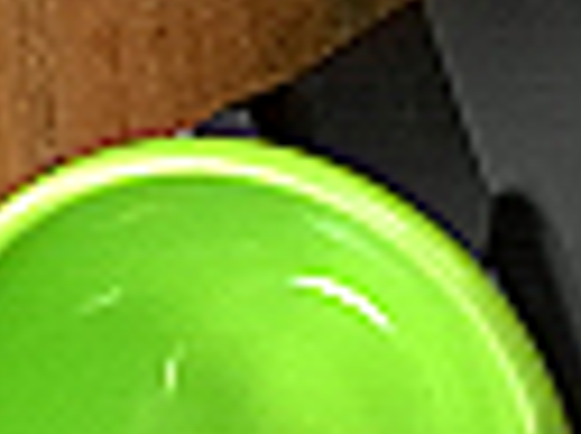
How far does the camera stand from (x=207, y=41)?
1092mm

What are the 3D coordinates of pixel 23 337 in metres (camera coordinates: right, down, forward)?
(-0.049, 0.022, 0.168)

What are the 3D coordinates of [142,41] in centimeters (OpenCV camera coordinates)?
(-19.8, -24.1, 117.0)

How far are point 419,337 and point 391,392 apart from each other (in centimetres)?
1.4

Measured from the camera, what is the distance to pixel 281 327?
0.558 ft

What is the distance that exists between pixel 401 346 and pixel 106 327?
58 millimetres

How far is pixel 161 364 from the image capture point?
17.5 centimetres

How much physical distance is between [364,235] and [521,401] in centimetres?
4.0

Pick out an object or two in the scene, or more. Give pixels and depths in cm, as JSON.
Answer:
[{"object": "light green bowl", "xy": [216, 383], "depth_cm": 17.4}]

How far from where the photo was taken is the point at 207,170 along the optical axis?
0.489 ft

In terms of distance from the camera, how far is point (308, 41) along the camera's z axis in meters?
0.99

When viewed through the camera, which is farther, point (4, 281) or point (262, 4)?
point (262, 4)

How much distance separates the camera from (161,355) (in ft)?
0.57

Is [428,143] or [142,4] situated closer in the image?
[428,143]

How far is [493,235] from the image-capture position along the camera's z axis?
53.8cm

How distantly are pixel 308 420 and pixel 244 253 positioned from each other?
3.6 centimetres

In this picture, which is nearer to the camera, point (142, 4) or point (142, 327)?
point (142, 327)

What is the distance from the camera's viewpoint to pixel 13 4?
134.2 cm
